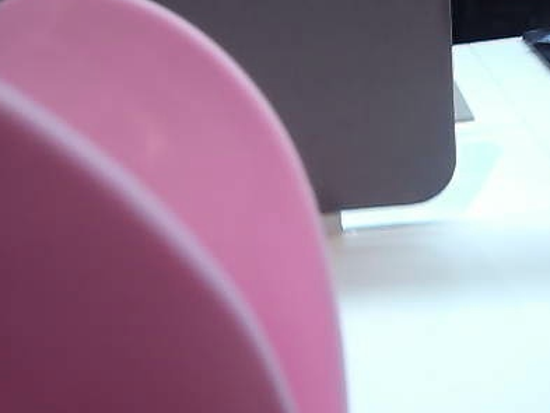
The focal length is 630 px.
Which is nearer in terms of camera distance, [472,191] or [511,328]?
[511,328]

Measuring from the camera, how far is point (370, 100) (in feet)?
1.485

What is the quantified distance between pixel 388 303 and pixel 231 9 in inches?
8.73

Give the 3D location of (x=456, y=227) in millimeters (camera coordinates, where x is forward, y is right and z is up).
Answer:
(486, 141, -16)

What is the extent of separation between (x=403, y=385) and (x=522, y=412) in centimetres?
6.0

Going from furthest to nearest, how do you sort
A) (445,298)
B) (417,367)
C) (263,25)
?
(263,25) > (445,298) > (417,367)

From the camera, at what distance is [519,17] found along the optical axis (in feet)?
8.113

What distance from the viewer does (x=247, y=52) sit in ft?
1.469

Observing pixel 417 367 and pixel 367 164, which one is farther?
pixel 367 164

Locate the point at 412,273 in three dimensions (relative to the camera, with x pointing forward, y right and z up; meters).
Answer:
(0.431, 0.094, -0.046)

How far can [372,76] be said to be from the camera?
0.445 m

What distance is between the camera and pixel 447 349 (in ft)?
1.148

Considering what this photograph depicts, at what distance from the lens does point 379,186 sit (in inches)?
18.99

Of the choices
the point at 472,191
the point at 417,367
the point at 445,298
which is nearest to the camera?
the point at 417,367

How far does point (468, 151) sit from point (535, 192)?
123 mm

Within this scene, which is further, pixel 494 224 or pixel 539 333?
pixel 494 224

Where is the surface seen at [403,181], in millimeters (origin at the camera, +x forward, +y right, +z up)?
(478, 97, 19)

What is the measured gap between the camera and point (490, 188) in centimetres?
54.3

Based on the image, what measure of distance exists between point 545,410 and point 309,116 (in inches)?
10.08

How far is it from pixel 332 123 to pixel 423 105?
0.216ft

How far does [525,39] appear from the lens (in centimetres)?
106.0

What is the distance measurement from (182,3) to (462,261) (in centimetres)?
25.9

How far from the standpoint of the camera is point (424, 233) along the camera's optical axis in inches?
19.15
